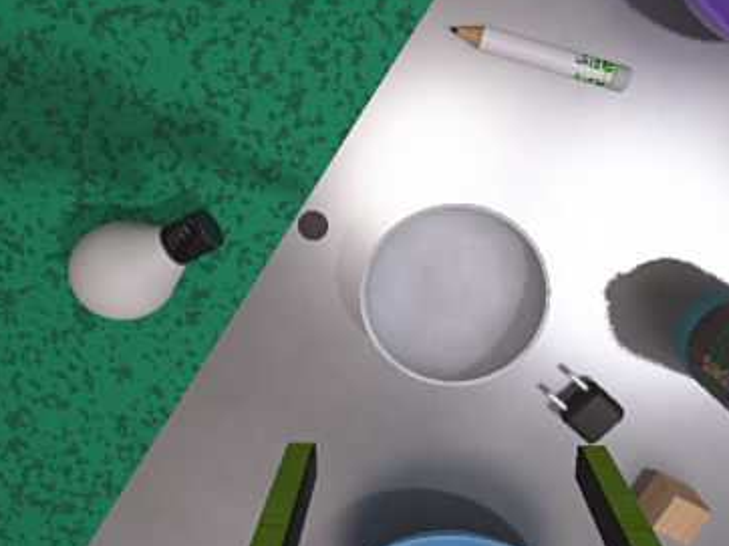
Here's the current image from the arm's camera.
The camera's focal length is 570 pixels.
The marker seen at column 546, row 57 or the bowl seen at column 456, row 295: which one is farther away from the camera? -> The bowl.
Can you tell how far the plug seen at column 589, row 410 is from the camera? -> 35 cm.
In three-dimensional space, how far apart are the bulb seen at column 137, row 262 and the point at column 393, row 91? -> 18 cm.
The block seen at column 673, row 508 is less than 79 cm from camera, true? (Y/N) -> Y.
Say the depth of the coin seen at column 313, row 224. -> 36 cm.
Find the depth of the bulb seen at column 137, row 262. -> 33 cm.
